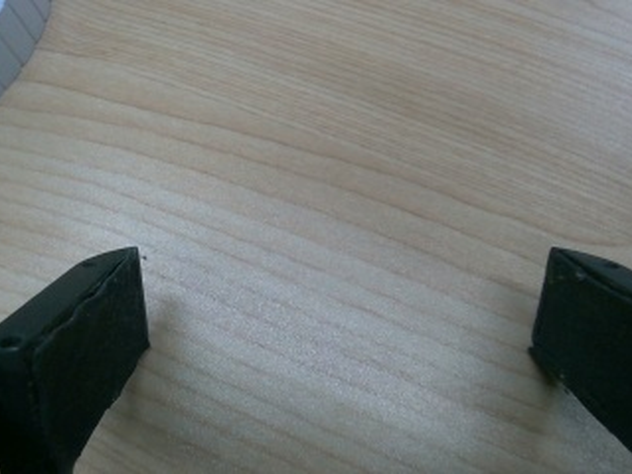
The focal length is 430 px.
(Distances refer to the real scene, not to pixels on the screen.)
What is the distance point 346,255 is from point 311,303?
15 mm

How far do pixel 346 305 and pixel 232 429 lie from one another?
3.7cm

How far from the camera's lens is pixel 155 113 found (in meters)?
0.12

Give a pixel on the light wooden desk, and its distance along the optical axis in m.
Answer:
(358, 178), 0.117 m

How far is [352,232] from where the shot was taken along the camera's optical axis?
11.0 centimetres

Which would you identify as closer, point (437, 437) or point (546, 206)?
point (437, 437)

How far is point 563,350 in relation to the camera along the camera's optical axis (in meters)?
0.08

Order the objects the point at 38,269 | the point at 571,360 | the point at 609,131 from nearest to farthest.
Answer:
the point at 571,360
the point at 38,269
the point at 609,131

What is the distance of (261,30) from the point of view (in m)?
0.14

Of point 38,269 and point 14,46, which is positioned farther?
point 14,46

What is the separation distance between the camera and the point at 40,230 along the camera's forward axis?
108mm

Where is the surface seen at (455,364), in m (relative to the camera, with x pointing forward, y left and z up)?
(0.097, -0.031, -0.029)

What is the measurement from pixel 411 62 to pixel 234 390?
10.9cm

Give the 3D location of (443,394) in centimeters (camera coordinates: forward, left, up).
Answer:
(9.4, -2.8, -3.4)

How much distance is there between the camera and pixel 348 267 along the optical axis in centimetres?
10.6

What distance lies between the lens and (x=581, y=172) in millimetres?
119

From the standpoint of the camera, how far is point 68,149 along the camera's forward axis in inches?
4.68

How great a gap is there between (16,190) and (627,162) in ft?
0.55
